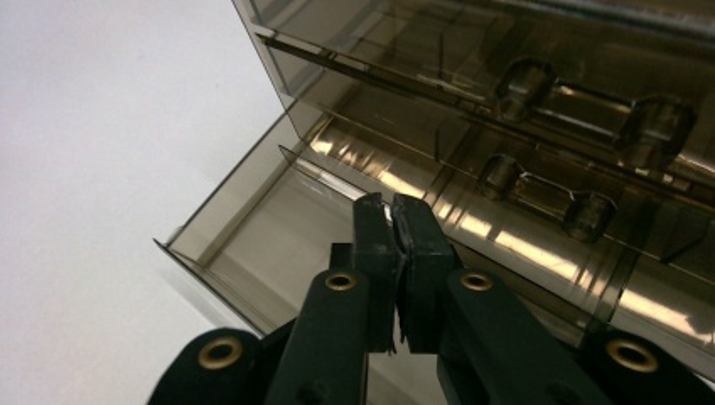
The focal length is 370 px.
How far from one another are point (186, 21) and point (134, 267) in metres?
0.196

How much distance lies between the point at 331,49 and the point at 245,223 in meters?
0.096

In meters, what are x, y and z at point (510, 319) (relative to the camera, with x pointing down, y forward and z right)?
(0.019, 0.060, 0.025)

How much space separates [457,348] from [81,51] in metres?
0.345

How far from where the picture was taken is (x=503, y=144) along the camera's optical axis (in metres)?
0.103

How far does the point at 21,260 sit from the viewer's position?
7.50 inches

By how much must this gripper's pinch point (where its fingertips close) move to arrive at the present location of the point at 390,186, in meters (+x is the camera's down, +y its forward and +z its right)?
(-0.014, 0.061, 0.007)

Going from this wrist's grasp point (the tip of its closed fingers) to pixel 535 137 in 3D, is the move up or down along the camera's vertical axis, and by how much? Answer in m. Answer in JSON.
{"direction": "up", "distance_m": 0.023}

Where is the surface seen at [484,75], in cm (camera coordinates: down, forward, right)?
(-3.0, 8.8, 3.1)

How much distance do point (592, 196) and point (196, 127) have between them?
203mm

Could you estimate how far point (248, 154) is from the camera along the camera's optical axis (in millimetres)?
198

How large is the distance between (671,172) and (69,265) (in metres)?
0.240

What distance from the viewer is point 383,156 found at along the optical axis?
0.596 feet

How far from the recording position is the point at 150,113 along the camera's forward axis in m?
0.230

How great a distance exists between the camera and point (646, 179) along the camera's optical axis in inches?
3.25

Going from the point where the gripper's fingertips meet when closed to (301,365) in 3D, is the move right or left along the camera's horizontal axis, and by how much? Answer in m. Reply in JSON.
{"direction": "left", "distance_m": 0.017}

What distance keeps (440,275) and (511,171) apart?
4.5cm

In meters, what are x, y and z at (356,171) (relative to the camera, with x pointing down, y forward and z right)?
(-0.015, 0.181, 0.000)

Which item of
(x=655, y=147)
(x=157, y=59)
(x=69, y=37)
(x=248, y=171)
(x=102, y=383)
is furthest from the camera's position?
(x=69, y=37)

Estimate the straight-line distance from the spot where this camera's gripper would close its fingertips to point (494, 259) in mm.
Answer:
61

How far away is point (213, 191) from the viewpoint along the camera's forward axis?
191 millimetres

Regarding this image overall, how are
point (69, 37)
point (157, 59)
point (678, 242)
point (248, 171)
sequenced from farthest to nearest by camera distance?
point (69, 37)
point (157, 59)
point (248, 171)
point (678, 242)

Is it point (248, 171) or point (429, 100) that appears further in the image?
point (248, 171)

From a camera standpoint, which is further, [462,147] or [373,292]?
[462,147]

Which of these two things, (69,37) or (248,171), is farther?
(69,37)

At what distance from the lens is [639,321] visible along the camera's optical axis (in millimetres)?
128

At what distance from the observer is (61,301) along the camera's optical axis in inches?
6.86
